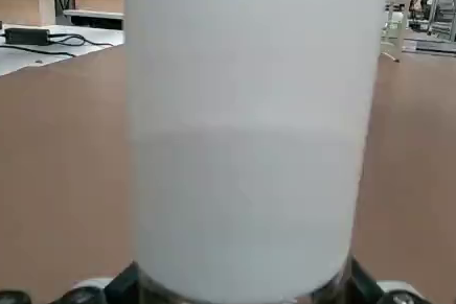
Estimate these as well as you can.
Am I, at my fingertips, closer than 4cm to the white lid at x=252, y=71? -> no
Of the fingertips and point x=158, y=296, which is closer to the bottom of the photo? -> point x=158, y=296
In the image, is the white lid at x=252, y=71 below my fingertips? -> no
